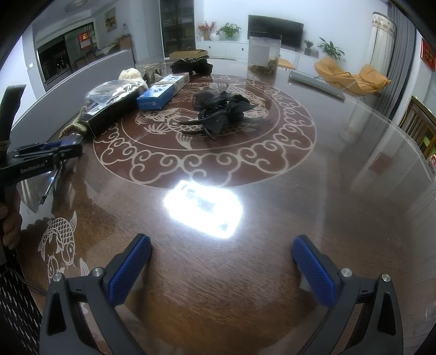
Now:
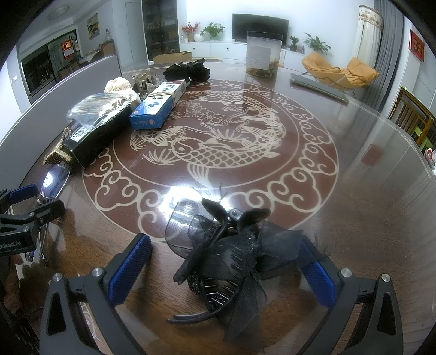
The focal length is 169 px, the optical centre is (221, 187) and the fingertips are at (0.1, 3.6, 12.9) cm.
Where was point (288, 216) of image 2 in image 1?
[252, 174]
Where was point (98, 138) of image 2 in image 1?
[110, 114]
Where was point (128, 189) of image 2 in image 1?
[128, 150]
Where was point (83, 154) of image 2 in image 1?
[96, 126]
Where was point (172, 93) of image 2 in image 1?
[174, 82]
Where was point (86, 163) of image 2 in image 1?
[98, 134]
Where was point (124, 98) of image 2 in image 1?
[134, 84]
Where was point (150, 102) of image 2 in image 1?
[155, 89]
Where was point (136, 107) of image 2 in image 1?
[143, 92]
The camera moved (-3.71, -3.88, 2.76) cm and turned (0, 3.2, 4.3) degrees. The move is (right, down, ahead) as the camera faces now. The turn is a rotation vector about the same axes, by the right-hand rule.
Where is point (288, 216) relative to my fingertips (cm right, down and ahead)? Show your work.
Same point in image 1: (252, 174)
Lens distortion: too large to triangulate
Estimated depth ≈ 13.1 cm
Right of the camera ≈ 5.6 cm
Down from the camera ≈ 2.4 cm
Offset = (right, down, depth) - fingertips = (5.6, 2.4, 13.1) - (0.1, 3.6, 12.9) = (5.5, -1.2, 0.2) cm
Between the fingers? no
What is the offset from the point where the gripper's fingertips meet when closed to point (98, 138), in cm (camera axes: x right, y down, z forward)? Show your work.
Same point in image 1: (110, 114)
Lens distortion: too large to triangulate
Estimated depth ≈ 16.6 cm
Right of the camera ≈ -15.7 cm
Down from the camera ≈ -6.3 cm
Offset = (right, down, depth) - fingertips = (-15.7, -6.3, 16.6) - (0.1, 3.6, 12.9) = (-15.8, -9.9, 3.7) cm
Between the fingers? no
